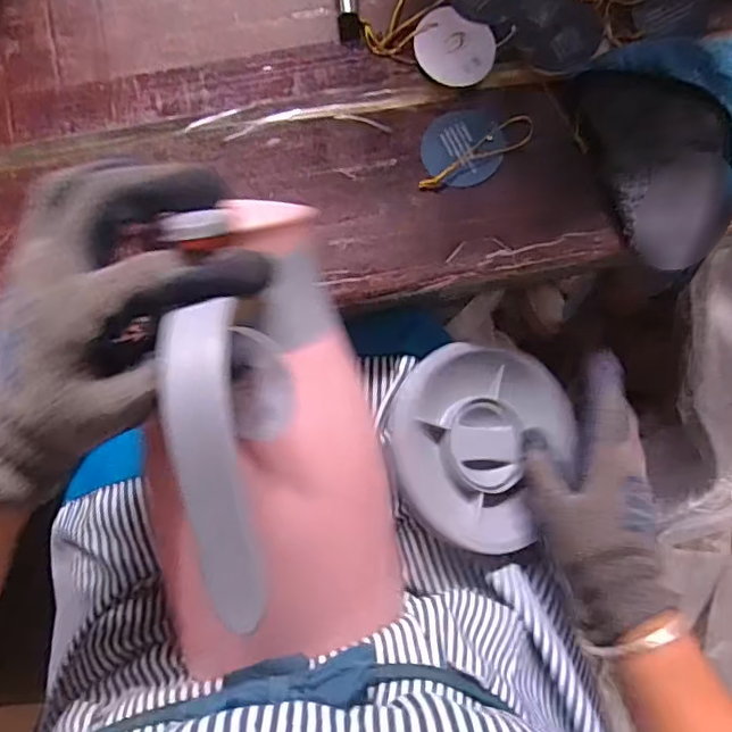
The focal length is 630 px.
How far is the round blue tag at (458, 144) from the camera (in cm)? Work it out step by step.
Opposite edges: (420, 144), (506, 144)
Actual size ≈ 5.4 cm
Apparent size = 506 - 420 = 86 px
Distance = focal length × actual size / apparent size = 630 × 5.4 / 86 = 39.6 cm
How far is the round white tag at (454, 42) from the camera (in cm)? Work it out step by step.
Opposite edges: (412, 47), (496, 47)
Actual size ≈ 5.3 cm
Apparent size = 496 - 412 = 84 px
Distance = focal length × actual size / apparent size = 630 × 5.3 / 84 = 39.8 cm
